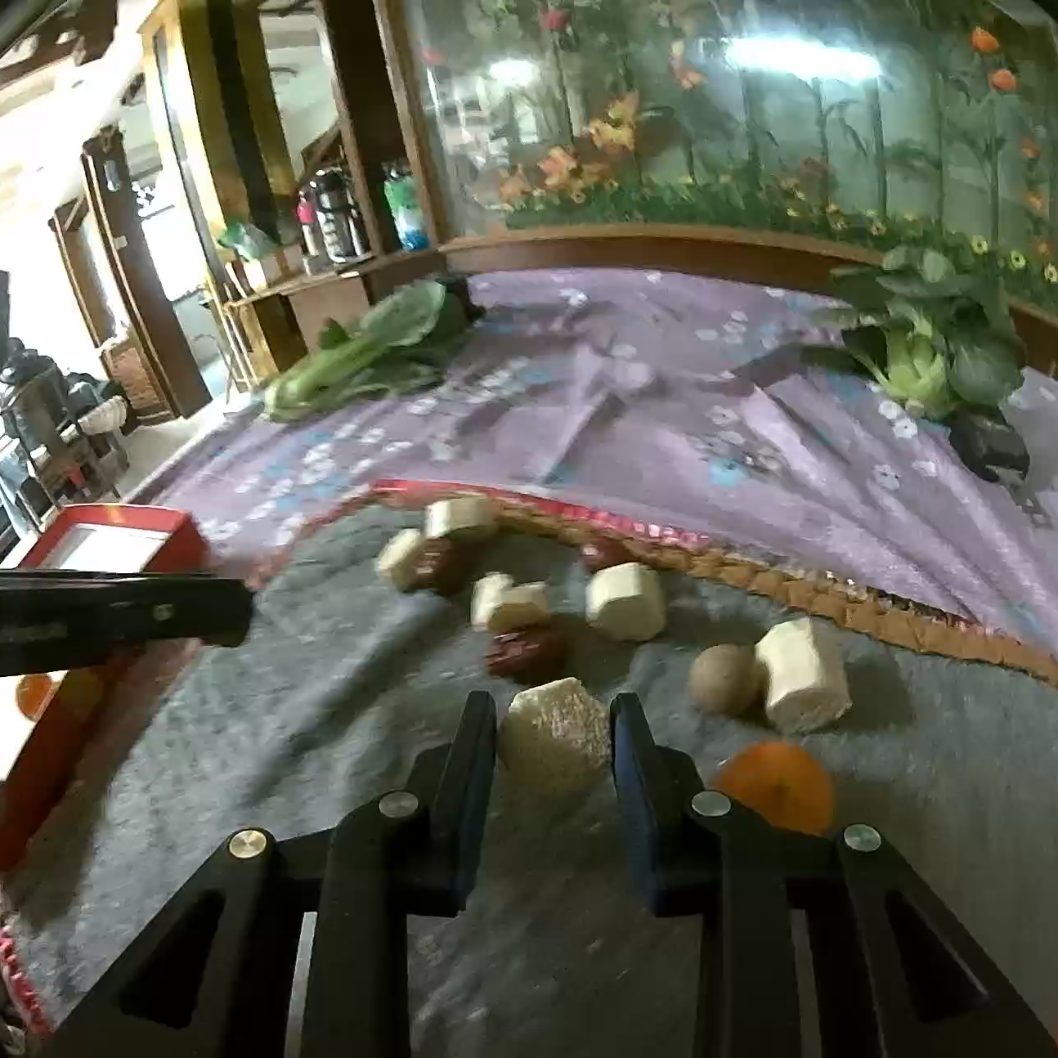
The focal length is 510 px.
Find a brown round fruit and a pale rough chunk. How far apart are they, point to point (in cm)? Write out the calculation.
Brown round fruit: at (726, 677), depth ≈ 14.6 cm
Pale rough chunk: at (799, 655), depth ≈ 14.0 cm
Difference across the image ≈ 2.3 cm
Depth difference = 14.6 - 14.0 = 0.6 cm
Straight-line distance = sqrt(difference across the image^2 + depth difference^2) = sqrt(2.3^2 + 0.6^2) = 2.4 cm
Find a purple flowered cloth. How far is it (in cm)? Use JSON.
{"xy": [653, 396], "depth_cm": 31.2}
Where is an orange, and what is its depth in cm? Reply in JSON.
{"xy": [776, 780], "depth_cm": 11.2}
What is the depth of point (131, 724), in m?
0.181
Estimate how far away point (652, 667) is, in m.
0.173
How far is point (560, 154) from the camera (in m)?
0.948
